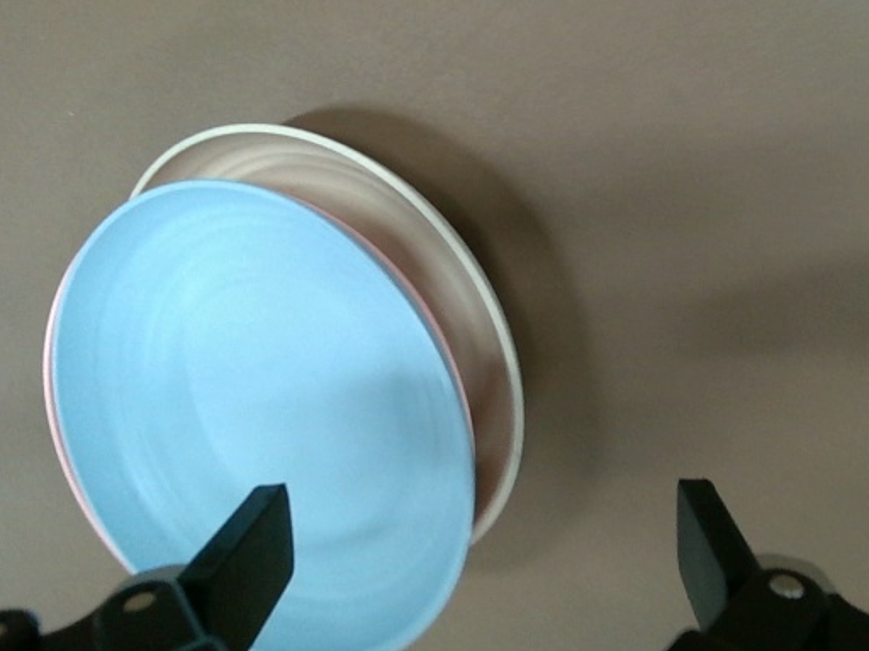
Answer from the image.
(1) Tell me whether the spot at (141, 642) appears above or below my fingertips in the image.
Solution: below
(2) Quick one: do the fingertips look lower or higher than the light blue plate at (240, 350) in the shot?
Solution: lower
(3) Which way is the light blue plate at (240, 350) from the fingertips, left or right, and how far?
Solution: 10.7 centimeters to the left
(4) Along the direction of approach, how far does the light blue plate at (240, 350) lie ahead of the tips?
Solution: 10.8 centimeters
